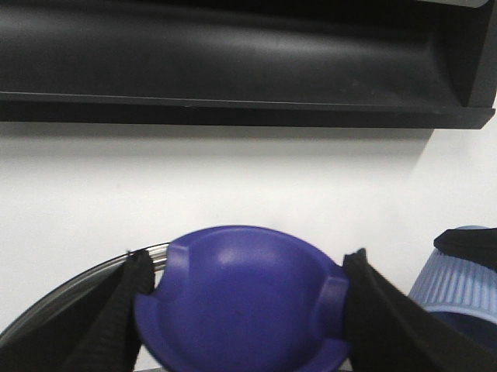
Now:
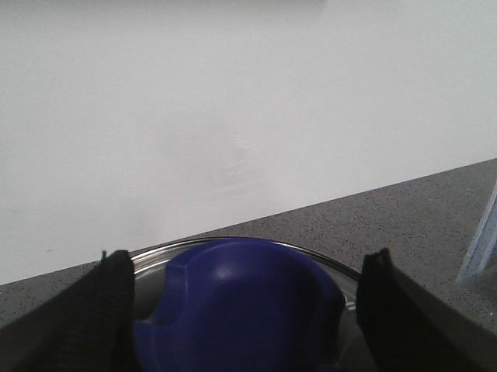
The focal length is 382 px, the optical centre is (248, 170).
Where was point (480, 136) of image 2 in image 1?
out of view
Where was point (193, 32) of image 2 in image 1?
[312, 189]
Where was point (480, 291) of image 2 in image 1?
out of view
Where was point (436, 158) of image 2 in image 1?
out of view
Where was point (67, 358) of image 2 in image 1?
on the gripper
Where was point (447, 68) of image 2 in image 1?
out of view
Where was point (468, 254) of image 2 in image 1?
out of view
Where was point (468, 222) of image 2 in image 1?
out of view
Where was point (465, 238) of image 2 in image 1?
out of view
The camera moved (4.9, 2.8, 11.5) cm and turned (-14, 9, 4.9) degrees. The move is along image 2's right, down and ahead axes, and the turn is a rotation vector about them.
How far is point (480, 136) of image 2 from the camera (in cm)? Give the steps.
Match in image 1: out of view, so can't triangulate
Estimated depth ~ 58.4 cm
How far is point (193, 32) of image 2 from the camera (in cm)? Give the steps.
Match in image 1: (312, 189)
Lens distortion: small
With the camera's turn undone = (312, 189) rotated by (14, -9, -4.9) degrees = (249, 92)
Disparity in y = 92 - 32 = 60 px
Pixels from centre = 92 - 170 = -78 px
Depth = (focal length * move down - pixels from centre * move ahead) / disparity = (382 * 2.8 - (-78) * 11.5) / 60 = (1069.6 - (-897)) / 60 = 1966.6 / 60 = 32.8 cm
